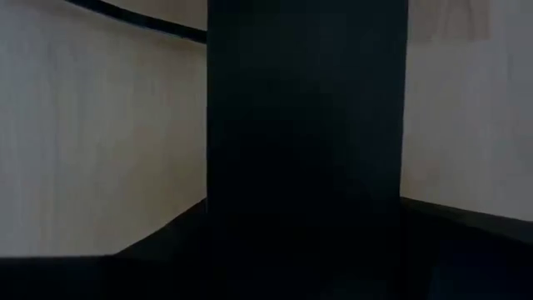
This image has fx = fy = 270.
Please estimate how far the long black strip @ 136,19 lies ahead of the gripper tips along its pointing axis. 3.4 centimeters
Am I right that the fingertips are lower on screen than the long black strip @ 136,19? yes
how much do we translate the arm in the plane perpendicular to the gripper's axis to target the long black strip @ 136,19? left by 6.9 centimeters, then up by 7.0 centimeters
